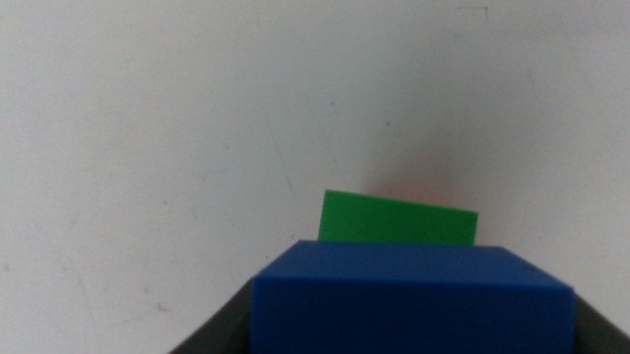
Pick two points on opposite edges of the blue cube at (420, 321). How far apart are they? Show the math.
Physical span ≈ 5.5 cm
Edge pixels: (252, 321), (572, 321)
Span in pixels = 572 - 252 = 320 px
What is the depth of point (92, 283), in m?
0.286
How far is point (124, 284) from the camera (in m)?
0.285
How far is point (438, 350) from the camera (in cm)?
11.3
